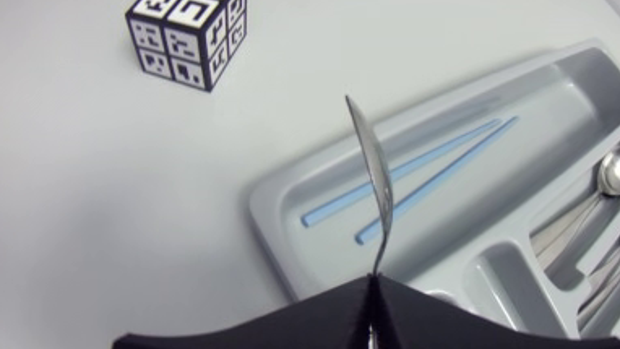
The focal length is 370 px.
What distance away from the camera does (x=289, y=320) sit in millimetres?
63

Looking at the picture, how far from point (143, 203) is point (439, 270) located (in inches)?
7.00

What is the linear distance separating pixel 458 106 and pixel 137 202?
211 mm

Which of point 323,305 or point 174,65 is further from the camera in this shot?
point 174,65

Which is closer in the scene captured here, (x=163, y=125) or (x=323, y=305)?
(x=323, y=305)

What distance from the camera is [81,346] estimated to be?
0.576 ft

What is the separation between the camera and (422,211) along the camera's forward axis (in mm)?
232

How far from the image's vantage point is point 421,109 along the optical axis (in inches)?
8.27

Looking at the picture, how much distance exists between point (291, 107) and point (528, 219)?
17.1 centimetres

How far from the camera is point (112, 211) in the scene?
0.690 ft

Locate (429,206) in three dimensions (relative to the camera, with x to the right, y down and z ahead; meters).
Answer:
(0.078, 0.021, 0.234)

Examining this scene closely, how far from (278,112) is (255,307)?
12.8cm

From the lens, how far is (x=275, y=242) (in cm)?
18.4

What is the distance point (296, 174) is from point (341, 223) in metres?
0.048

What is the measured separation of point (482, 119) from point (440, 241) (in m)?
0.108

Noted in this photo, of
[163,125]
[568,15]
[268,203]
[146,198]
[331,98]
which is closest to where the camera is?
[268,203]

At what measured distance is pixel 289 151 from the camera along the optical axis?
0.786 ft

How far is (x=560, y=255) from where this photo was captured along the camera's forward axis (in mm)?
225

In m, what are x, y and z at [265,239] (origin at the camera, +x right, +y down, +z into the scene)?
(-0.023, 0.033, 0.185)

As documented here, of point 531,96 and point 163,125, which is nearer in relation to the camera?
point 163,125

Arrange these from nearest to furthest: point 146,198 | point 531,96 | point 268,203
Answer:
point 268,203 < point 146,198 < point 531,96

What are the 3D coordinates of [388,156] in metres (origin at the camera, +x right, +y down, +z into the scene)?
(0.050, -0.011, 0.230)

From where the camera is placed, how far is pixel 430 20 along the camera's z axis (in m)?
0.310
